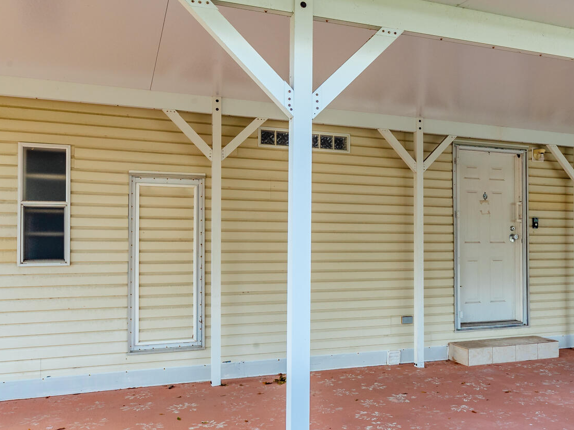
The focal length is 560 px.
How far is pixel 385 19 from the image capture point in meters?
2.53

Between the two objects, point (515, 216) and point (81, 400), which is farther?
point (515, 216)

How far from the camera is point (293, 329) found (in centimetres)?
234

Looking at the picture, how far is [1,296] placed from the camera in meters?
5.04

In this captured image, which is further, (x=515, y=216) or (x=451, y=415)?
(x=515, y=216)

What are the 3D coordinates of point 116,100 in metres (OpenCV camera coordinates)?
(-1.37, -0.95, 5.01)

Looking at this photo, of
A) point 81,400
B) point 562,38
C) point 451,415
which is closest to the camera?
point 562,38

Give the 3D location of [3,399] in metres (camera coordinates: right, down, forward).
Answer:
(-2.28, 1.53, 4.97)

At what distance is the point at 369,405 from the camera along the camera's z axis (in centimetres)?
441

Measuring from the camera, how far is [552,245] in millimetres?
6543

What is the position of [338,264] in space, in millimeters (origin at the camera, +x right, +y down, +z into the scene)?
(555, 521, 5749)

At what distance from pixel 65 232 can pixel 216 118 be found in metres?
1.62

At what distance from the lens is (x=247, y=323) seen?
5.47 m

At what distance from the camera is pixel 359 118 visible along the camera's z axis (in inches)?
220

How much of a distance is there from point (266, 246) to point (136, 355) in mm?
1516

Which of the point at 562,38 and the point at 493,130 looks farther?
the point at 493,130

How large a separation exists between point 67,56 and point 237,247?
2168 mm

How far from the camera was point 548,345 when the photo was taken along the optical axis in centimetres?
594

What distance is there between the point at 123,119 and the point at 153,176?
55 cm

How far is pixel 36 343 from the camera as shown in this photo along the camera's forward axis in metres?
5.07

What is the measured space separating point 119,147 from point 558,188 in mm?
5054

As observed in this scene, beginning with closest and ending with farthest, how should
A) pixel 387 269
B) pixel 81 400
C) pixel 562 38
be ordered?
pixel 562 38
pixel 81 400
pixel 387 269

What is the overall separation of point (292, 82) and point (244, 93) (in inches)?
109
